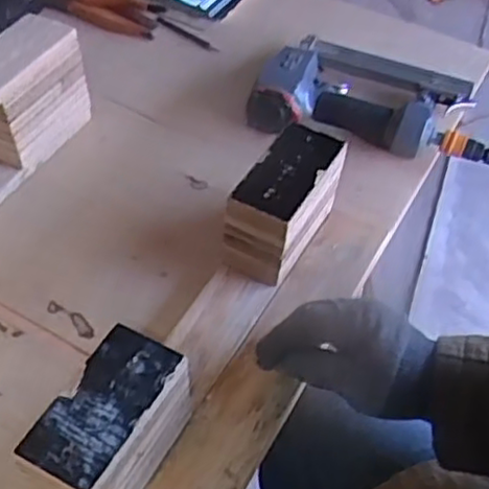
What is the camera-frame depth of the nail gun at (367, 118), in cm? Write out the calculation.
Edges: (262, 69), (473, 106)
Real size across the view ≈ 23.7 cm
Apparent size = √((473 − 262)² + (106 − 69)²) = 214 px
Focal length ≈ 730 px
Depth = focal length × real size ÷ apparent size = 730 × 23.7 ÷ 214 = 80.8 cm
